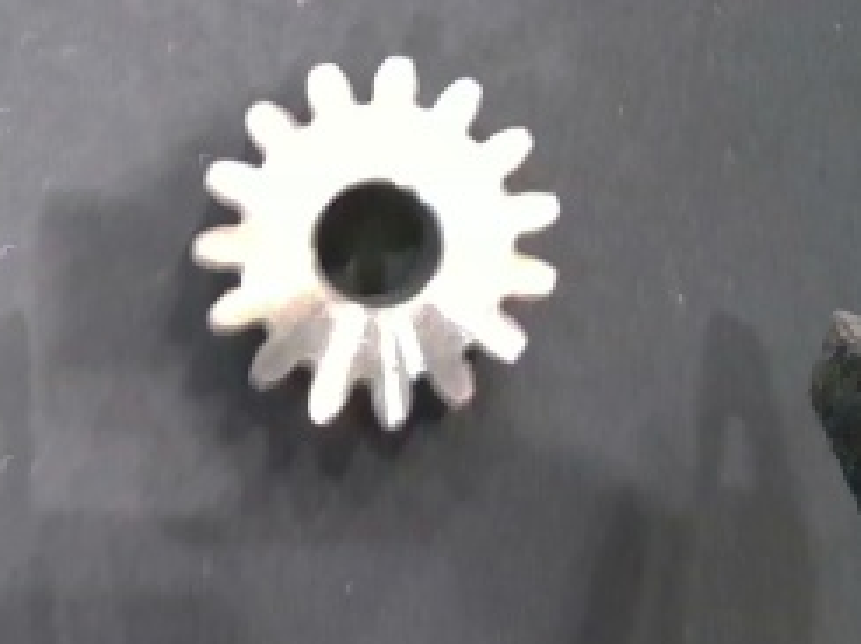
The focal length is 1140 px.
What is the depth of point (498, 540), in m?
0.163
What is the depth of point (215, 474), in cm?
16.2
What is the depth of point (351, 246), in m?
0.149
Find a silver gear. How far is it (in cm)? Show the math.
Location: (397, 141)
Edge pixels: (259, 106), (466, 348)
Size in pixels = √((466 - 259)² + (348 - 106)²) = 318 px
True size ≈ 3.7 cm
Depth = focal length · true size / size in pixels = 1140 · 3.7 / 318 = 13.3 cm
